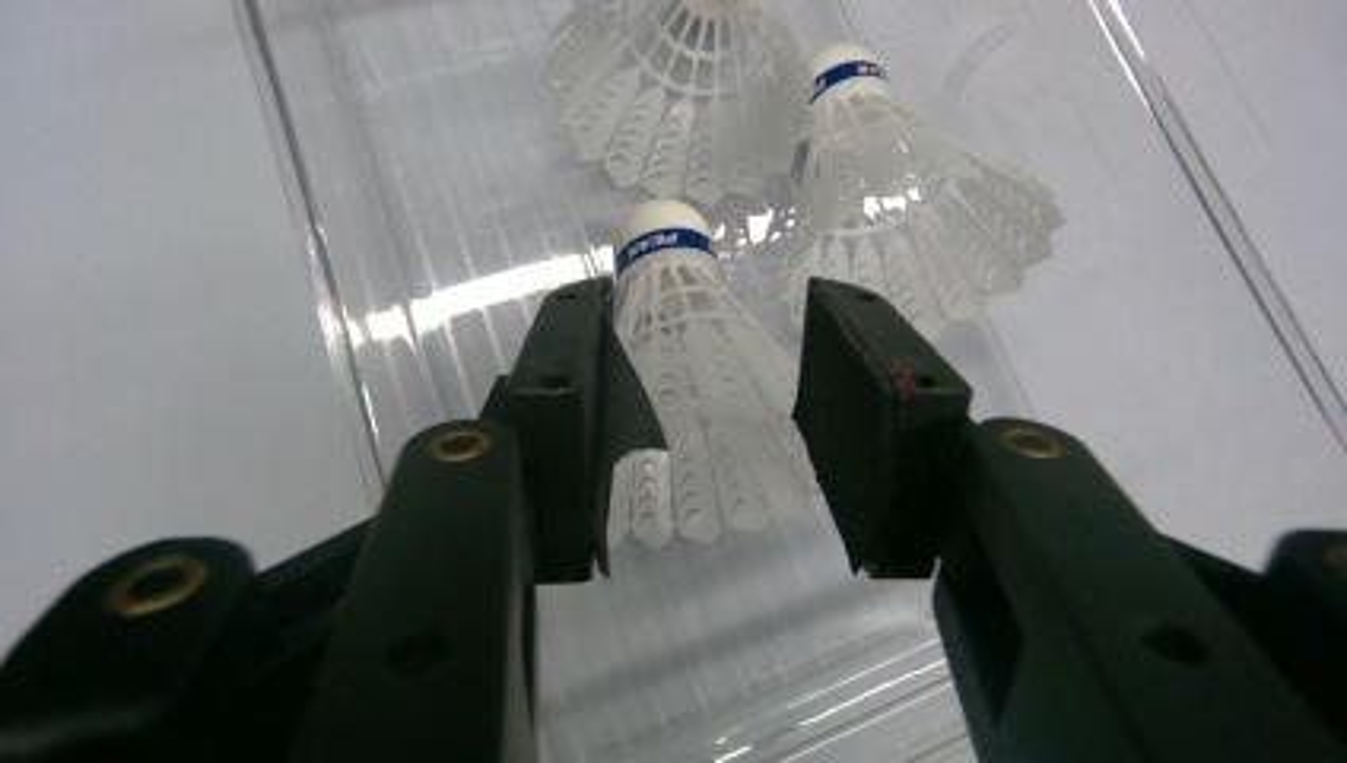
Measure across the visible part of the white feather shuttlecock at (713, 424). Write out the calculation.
Actual size ≈ 6.9 cm
Opposite edges: (713, 252), (713, 538)
Apparent size = 538 − 252 = 286 px
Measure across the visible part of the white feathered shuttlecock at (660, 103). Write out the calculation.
Actual size ≈ 6.4 cm
Opposite edges: (563, 103), (802, 103)
Apparent size = 802 − 563 = 239 px
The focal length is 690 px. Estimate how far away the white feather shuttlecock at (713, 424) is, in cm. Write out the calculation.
Distance from the camera = focal length × actual size / apparent size = 690 × 6.9 / 286 = 16.6 cm
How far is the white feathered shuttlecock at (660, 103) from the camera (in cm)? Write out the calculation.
Distance from the camera = focal length × actual size / apparent size = 690 × 6.4 / 239 = 18.5 cm
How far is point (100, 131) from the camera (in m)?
0.179
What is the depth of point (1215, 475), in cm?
19.8
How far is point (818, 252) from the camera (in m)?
0.186
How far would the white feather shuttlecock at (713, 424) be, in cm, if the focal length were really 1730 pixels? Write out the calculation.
Distance from the camera = focal length × actual size / apparent size = 1730 × 6.9 / 286 = 41.7 cm
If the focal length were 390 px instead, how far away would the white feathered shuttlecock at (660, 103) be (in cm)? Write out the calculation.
Distance from the camera = focal length × actual size / apparent size = 390 × 6.4 / 239 = 10.4 cm
